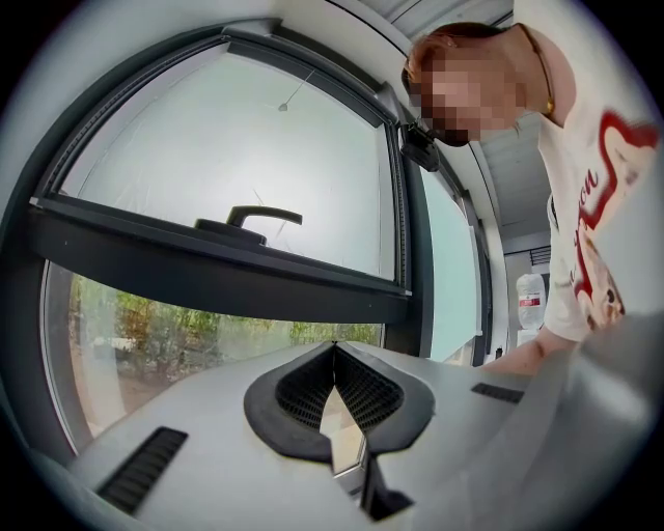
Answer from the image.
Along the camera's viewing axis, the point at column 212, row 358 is 8.9 inches out.
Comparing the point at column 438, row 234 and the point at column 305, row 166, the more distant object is the point at column 438, row 234.
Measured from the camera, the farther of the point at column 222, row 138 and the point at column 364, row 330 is the point at column 364, row 330.
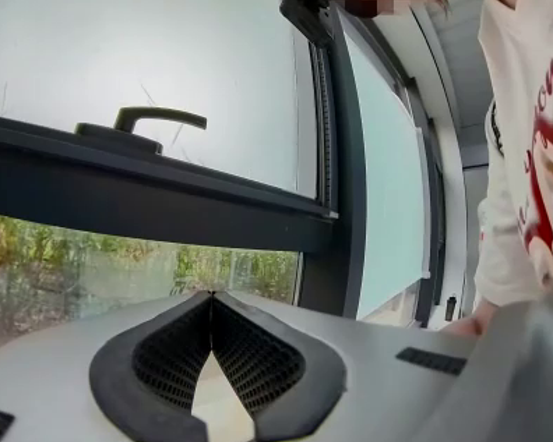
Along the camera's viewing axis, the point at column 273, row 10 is 18.9 inches out.
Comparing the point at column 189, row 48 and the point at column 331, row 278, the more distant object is the point at column 331, row 278.
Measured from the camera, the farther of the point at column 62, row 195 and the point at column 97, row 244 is the point at column 97, row 244.
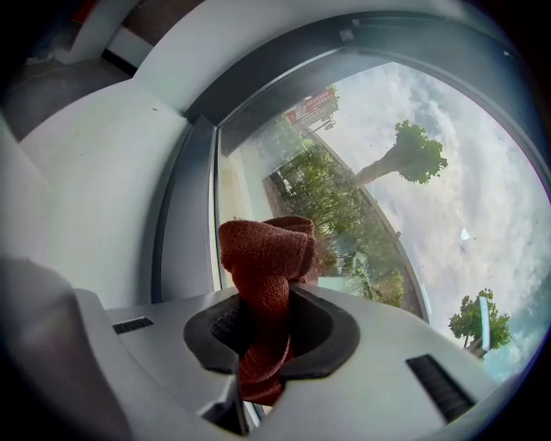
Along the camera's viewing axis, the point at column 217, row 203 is 9.5 inches out.
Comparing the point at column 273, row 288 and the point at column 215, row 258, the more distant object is the point at column 215, row 258.
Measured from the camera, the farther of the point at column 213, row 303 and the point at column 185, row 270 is the point at column 185, row 270.
